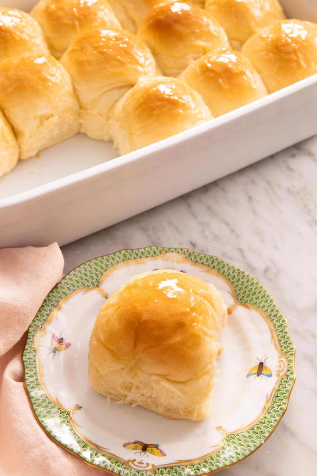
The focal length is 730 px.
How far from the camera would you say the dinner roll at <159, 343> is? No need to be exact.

41 cm

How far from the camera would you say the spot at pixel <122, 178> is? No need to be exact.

49 cm

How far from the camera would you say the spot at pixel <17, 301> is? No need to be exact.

45 cm

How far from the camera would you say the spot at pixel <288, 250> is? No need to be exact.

52 cm

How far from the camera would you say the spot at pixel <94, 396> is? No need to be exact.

43 cm

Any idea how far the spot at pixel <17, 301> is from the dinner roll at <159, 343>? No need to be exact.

10 cm

